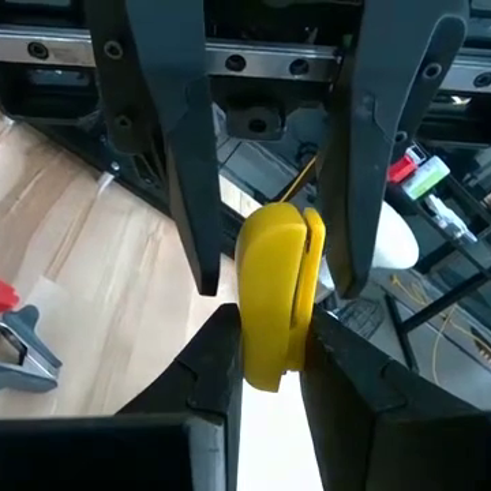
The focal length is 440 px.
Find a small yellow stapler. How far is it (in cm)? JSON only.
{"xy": [278, 292], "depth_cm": 8.9}
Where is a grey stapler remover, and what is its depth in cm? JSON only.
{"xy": [22, 379], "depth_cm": 25.7}
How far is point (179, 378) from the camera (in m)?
0.068
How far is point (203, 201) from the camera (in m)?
0.098
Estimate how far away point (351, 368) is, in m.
0.071
